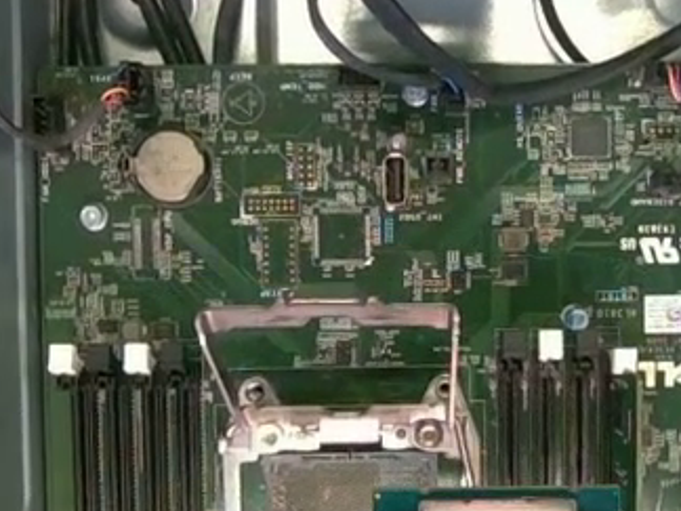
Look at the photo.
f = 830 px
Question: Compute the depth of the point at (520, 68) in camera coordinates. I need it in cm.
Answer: 24.9 cm

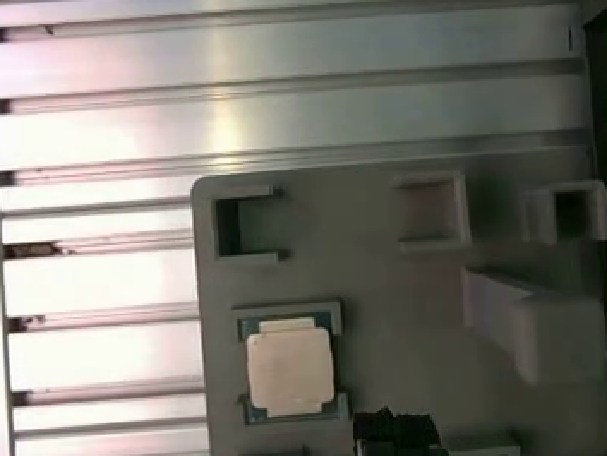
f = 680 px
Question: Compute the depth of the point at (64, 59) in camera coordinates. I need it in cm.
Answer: 37.6 cm

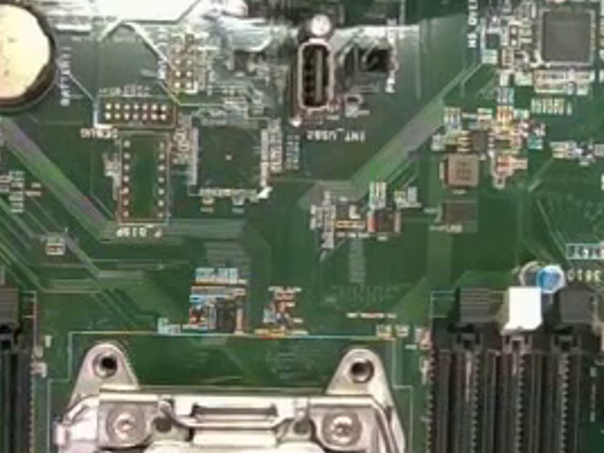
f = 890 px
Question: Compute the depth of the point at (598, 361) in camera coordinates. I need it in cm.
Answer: 19.7 cm

